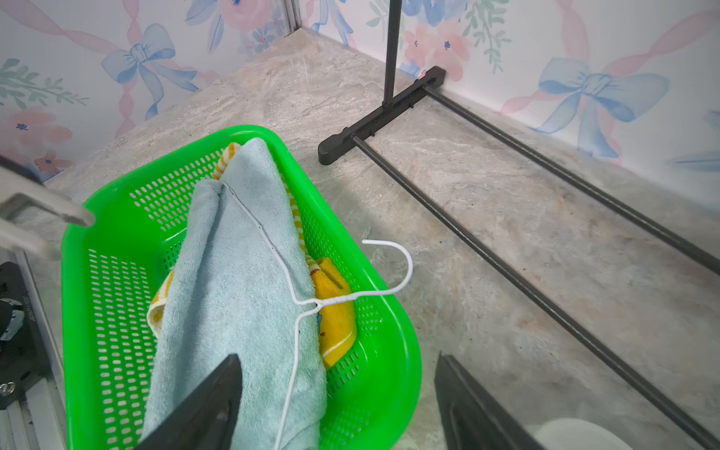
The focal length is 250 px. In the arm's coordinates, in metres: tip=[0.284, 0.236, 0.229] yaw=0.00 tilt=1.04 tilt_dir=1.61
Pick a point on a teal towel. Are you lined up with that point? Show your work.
Teal towel: at (231, 311)
Going straight down, the gripper lands at: (356, 388)
Offset right in the image ≈ -0.117 m
Offset up in the image ≈ 0.056 m
Image right, in the arm's axes = (cos(yaw), sin(yaw)) = (cos(0.00), sin(0.00)) = (1.000, 0.000)
Image up, in the arm's axes = (-sin(yaw), cos(yaw)) = (0.000, 1.000)
Move = offset right · image right + offset up · image up = -0.117 · (1.000, 0.000) + 0.056 · (0.000, 1.000) = (-0.117, 0.056) m
Goal = tip + move = (0.284, 0.236) + (-0.117, 0.056) = (0.167, 0.292) m
Distance to move = √((-0.117)² + 0.056²) = 0.130 m
Lined up (within 0.02 m)? 0.130 ≥ 0.02, so no
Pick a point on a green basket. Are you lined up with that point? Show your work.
Green basket: at (121, 255)
Going straight down, the gripper lands at: (356, 388)
Offset right in the image ≈ -0.293 m
Offset up in the image ≈ 0.130 m
Image right, in the arm's axes = (cos(yaw), sin(yaw)) = (cos(0.00), sin(0.00)) = (1.000, 0.000)
Image up, in the arm's axes = (-sin(yaw), cos(yaw)) = (0.000, 1.000)
Move = offset right · image right + offset up · image up = -0.293 · (1.000, 0.000) + 0.130 · (0.000, 1.000) = (-0.293, 0.130) m
Goal = tip + move = (0.284, 0.236) + (-0.293, 0.130) = (-0.009, 0.366) m
Distance to move = √((-0.293)² + 0.130²) = 0.321 m
Lined up (within 0.02 m)? 0.321 ≥ 0.02, so no
